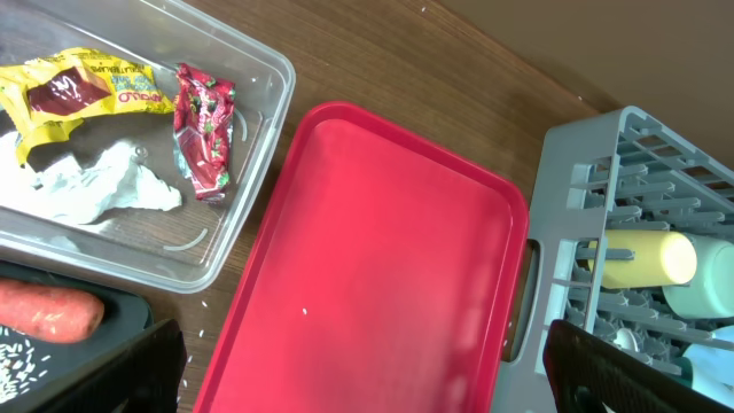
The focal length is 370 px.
**How much jaw opening does the red wrapper at 204,99 require? I need it in cm. Format: JSON**
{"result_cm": 4.7}

**How long is it, the red wrapper at 204,99? I need it in cm. Format: JSON**
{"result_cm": 10.9}

**How far is the red wrapper at 204,99 to the yellow wrapper at 75,85? I need it in cm. Format: JSON**
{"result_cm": 9.3}

**Which one's further back, the yellow wrapper at 75,85 or the red serving tray at 365,326? Format: JSON**
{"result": "red serving tray"}

